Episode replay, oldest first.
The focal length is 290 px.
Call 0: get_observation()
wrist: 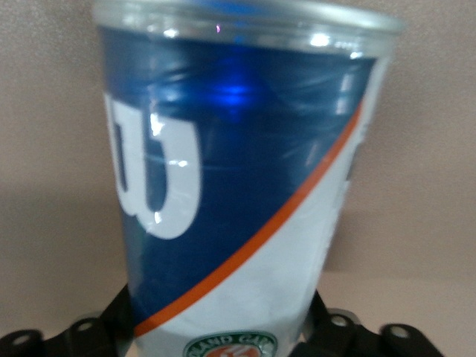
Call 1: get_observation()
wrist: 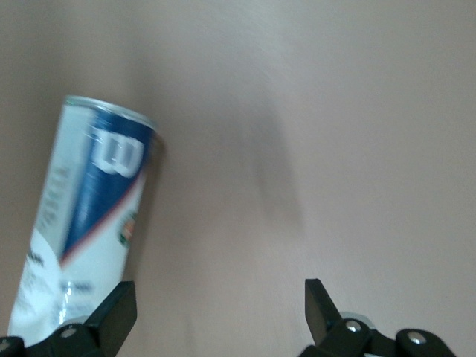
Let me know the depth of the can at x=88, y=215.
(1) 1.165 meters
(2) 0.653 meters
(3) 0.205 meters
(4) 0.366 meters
(3) 0.205 meters
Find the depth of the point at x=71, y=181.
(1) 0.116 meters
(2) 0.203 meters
(2) 0.203 meters
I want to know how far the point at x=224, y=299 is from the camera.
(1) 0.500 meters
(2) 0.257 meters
(2) 0.257 meters
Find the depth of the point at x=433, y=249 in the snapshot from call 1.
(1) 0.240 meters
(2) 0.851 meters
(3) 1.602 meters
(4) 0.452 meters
(1) 0.240 meters
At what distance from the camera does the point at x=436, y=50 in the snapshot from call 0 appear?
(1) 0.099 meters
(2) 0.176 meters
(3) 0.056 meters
(1) 0.099 meters
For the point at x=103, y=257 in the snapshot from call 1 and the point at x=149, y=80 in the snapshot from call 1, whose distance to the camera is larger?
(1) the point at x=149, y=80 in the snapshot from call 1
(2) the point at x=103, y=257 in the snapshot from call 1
(1) the point at x=149, y=80 in the snapshot from call 1
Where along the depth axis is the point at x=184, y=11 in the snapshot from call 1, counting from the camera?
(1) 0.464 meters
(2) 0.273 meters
(2) 0.273 meters
